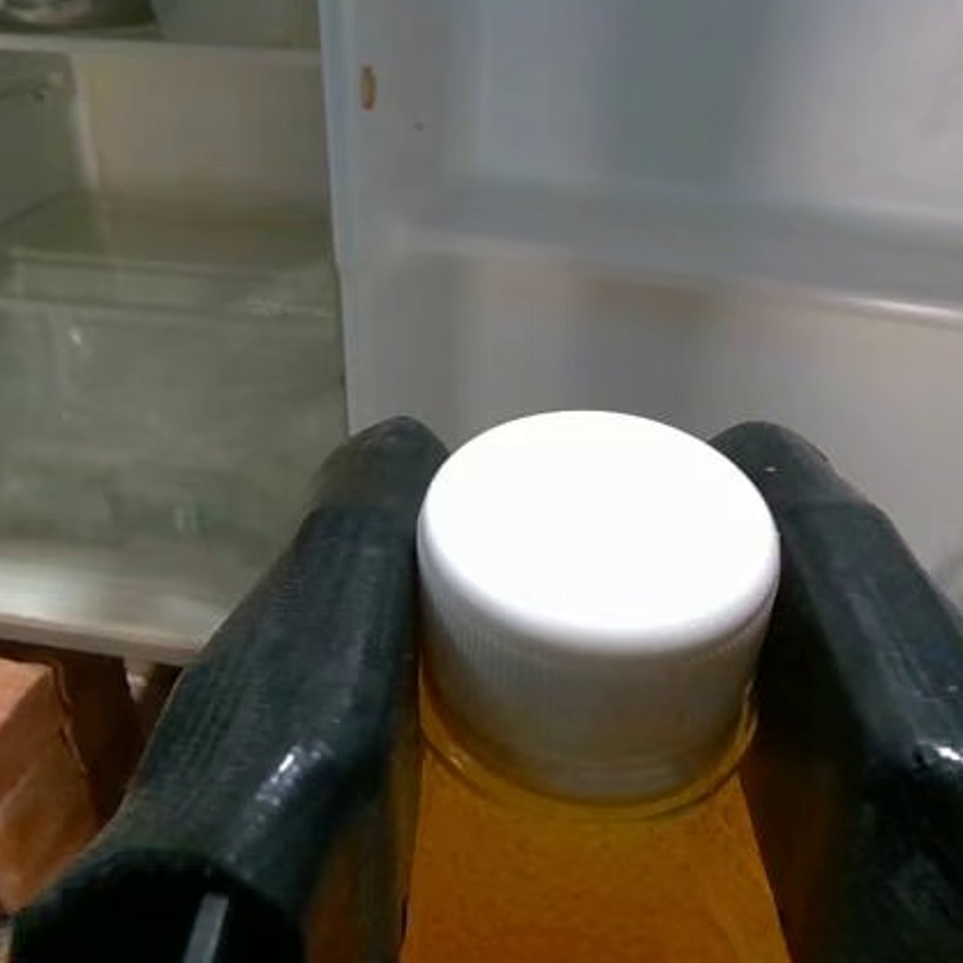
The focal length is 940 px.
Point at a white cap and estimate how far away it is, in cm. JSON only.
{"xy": [601, 548], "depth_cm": 6.9}
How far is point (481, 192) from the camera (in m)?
0.38
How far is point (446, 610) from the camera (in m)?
0.07
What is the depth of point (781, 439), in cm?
8.7
